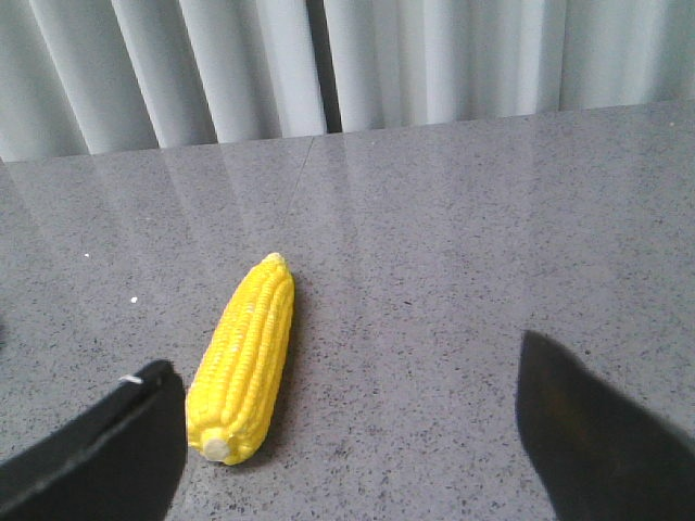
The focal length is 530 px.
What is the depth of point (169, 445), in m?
0.105
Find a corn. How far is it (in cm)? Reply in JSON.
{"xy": [230, 401], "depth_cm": 28.6}
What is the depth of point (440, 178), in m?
0.567
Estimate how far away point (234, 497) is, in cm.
29.1
